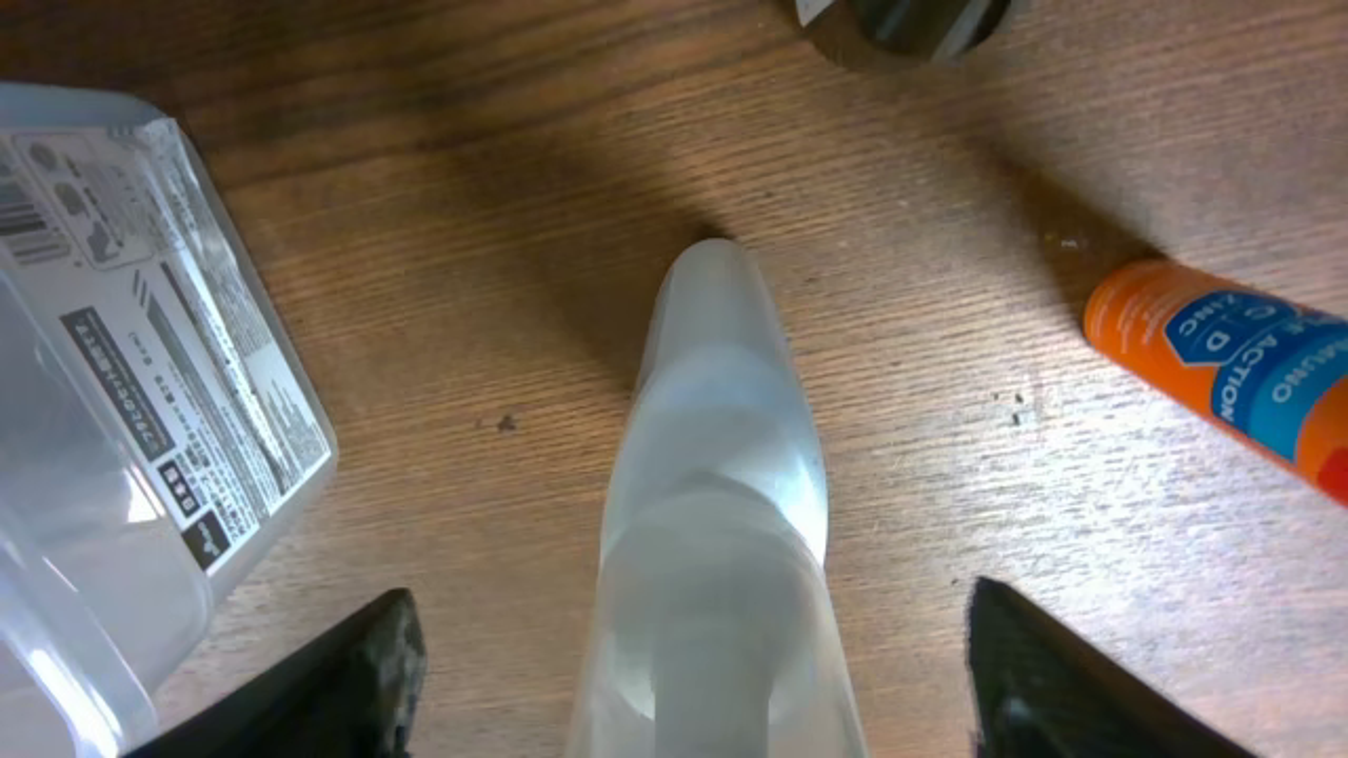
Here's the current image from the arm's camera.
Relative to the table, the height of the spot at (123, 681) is 9.1cm.
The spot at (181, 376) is 4.5cm above the table.
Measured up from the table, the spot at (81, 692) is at 9.7cm.
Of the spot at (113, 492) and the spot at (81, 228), the spot at (81, 228) is lower.
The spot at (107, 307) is 5.3cm above the table.
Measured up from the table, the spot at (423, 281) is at 0.0cm.
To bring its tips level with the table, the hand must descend 9.9cm.
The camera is 17.4cm above the table.
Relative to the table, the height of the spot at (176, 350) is 4.2cm.
